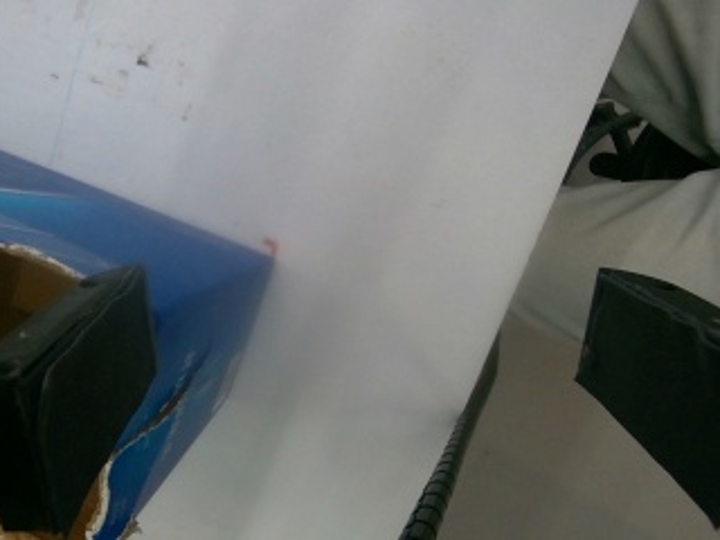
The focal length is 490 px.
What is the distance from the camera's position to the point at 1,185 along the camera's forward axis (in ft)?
0.643

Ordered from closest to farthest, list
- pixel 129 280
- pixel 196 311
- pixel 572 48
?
pixel 129 280
pixel 196 311
pixel 572 48

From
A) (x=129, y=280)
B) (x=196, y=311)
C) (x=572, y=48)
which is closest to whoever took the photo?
(x=129, y=280)

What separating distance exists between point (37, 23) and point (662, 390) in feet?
1.190

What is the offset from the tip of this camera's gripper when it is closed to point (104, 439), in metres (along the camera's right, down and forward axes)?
(-0.043, 0.021, -0.036)

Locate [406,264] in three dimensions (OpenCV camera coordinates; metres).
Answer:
(0.027, -0.003, 0.295)

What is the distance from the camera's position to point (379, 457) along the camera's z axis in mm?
310

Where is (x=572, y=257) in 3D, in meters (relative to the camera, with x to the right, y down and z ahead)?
(0.176, -0.010, 0.422)

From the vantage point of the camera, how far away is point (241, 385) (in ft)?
1.007

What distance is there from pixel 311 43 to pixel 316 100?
32 millimetres

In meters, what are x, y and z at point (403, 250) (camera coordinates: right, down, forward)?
(0.025, -0.011, 0.294)

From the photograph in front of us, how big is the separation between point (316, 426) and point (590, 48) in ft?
0.894

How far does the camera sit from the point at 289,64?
0.284m

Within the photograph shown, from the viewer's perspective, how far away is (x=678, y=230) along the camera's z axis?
417 millimetres

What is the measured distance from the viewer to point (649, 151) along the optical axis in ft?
1.719

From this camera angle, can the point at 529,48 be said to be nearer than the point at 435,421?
Yes

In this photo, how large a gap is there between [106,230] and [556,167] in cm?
23.9

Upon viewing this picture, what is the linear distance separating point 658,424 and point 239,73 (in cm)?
27.4

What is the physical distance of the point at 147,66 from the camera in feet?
0.936

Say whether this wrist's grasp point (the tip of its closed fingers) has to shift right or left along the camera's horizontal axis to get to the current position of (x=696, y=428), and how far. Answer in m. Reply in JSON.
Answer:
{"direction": "right", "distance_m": 0.048}

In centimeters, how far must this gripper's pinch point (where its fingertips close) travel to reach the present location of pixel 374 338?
19.0

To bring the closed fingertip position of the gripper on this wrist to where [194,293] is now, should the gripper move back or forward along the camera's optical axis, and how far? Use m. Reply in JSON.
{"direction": "forward", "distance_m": 0.061}

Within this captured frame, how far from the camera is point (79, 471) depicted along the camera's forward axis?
0.228 ft

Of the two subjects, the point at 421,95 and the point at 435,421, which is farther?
the point at 435,421

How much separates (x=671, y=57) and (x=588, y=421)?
2.485 feet

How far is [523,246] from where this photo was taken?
29.2 cm

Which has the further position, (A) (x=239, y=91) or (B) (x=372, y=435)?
(B) (x=372, y=435)
